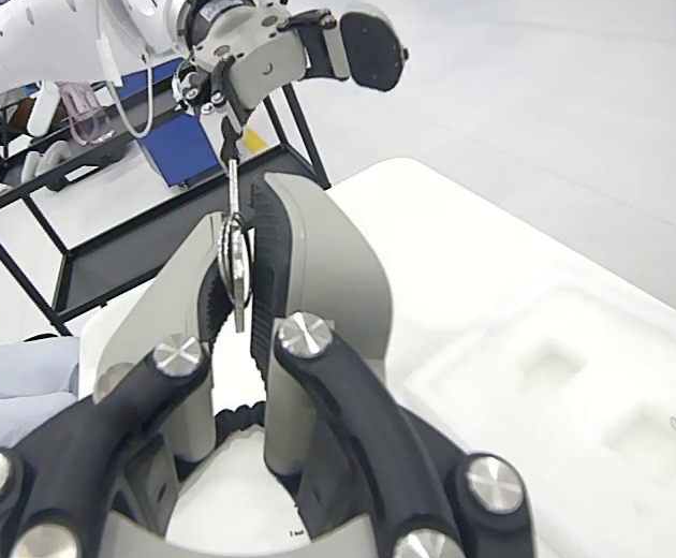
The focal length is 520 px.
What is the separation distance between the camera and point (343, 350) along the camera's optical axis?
0.089 metres

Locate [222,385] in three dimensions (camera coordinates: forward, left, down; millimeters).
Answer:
(602, 136, 122)

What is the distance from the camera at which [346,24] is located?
1.006 ft

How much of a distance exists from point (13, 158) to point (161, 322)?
156.8 centimetres

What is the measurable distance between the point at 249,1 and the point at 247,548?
450 millimetres

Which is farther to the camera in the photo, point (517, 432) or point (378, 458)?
point (517, 432)

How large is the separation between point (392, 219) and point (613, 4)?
2.648 metres

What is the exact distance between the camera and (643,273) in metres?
1.319

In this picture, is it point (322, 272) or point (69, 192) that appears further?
point (69, 192)

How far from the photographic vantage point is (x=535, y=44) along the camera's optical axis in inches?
99.18

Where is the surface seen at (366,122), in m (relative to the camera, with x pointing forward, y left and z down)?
(2.452, -0.131, -0.762)

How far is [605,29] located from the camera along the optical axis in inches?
94.46

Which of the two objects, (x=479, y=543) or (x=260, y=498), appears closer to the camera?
(x=479, y=543)

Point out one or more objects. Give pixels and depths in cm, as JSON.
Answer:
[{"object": "key", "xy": [232, 259], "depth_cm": 10.9}]

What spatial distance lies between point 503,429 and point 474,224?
293 millimetres

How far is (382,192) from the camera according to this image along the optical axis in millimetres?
788

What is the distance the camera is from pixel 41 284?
7.420ft

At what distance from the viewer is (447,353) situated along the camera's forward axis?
501 millimetres
